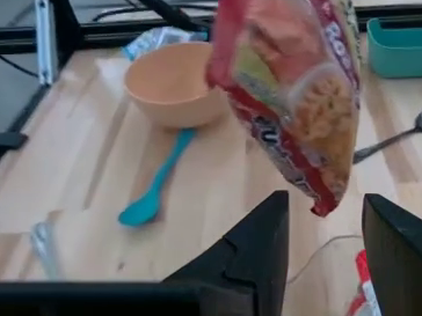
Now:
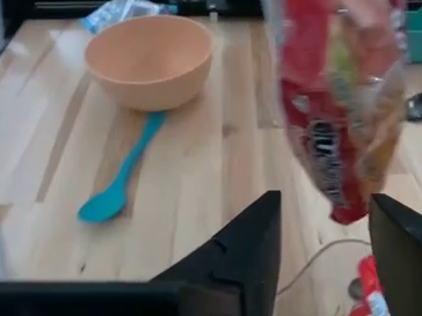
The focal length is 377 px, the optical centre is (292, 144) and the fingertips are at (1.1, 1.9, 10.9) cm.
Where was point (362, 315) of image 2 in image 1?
[359, 304]
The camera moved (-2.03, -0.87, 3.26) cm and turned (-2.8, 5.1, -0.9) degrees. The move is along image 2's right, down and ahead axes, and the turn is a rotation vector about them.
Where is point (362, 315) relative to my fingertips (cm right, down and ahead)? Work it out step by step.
Same point in image 1: (359, 304)
Lens distortion: small
Corrected for the turn = (359, 304) rotated by (2.8, -5.1, 0.9) degrees = (322, 282)
Disparity in x = 322 - 362 = -40 px
Pixels from centre = 322 - 292 = 30 px
Depth = (focal length * move right - pixels from centre * move ahead) / disparity = (377 * (-2.03) - 30 * 3.26) / (-40) = (-765.31 - 97.8) / (-40) = -863.11 / (-40) = 21.6 cm
Right of the camera = (x - centre x) * depth / focal length = (362 - 292) * 21.6 / 377 = 4.0 cm
Down from the camera = (y - centre y) * depth / focal length = (315 - 144) * 21.6 / 377 = 9.8 cm
From the fingertips = (right, down, depth) - fingertips = (4.0, 9.8, 21.6) - (1.1, 1.9, 10.9) = (2.9, 7.9, 10.7) cm
Between the fingers? no
